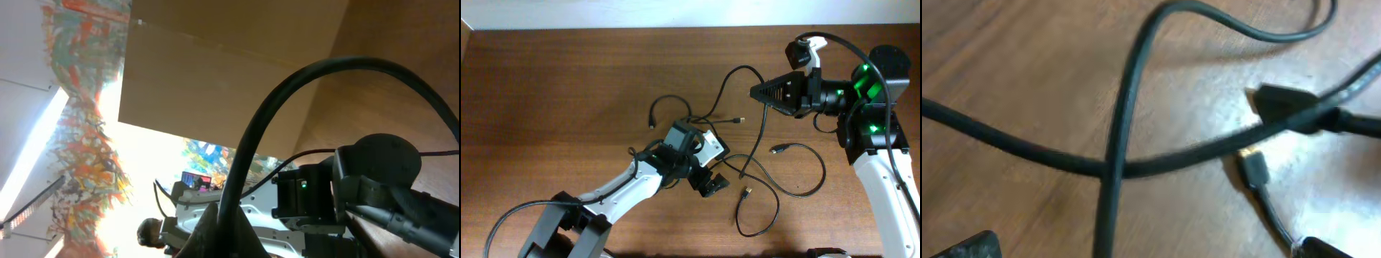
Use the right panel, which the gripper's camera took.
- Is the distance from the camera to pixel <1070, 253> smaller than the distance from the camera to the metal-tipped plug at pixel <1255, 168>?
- yes
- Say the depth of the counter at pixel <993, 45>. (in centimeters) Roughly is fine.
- approximately 16 cm
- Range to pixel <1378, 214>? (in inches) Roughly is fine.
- approximately 8 in
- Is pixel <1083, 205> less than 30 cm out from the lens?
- yes
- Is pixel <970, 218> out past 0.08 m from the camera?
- yes
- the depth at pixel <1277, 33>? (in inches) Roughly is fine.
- approximately 9 in
